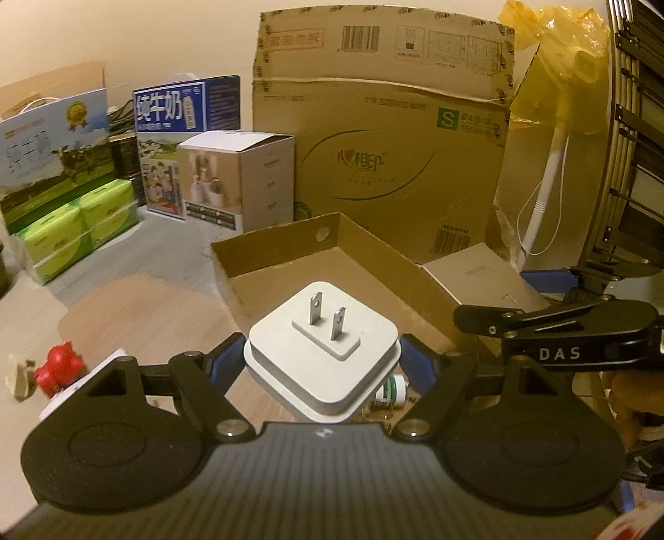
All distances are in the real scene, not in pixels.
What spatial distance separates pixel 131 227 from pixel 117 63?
4.636 feet

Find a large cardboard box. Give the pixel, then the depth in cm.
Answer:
(394, 166), 42.0 cm

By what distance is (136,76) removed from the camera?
3.856 ft

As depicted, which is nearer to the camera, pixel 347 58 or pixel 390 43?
pixel 390 43

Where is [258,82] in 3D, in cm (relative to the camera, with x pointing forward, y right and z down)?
(43.1, -10.5, -28.9)

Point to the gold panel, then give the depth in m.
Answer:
[486,278], 0.206 m

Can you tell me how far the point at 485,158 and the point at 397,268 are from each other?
19.7cm

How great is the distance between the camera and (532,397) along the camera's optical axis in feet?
0.200

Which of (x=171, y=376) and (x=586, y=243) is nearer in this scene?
(x=171, y=376)

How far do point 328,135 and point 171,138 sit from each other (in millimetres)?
290

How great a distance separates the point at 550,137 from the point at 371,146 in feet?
2.106

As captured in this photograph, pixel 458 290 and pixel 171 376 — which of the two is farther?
pixel 458 290

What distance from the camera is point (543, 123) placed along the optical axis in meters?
0.606

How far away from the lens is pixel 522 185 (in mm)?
778

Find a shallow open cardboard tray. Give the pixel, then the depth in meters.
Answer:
(274, 233), 0.428 meters

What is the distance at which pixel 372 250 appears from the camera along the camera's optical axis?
1.435ft

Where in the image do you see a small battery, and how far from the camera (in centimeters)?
[390,395], 25.9 centimeters

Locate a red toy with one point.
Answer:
[58, 370]

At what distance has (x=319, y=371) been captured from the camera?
11.7 centimetres

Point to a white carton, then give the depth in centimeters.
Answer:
[249, 179], 38.7 centimeters

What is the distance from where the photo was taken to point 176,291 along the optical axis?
39.8 cm

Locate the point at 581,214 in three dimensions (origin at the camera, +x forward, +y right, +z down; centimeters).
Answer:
(67.7, 76.9, -14.4)

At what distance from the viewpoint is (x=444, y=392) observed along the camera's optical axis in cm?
7.3
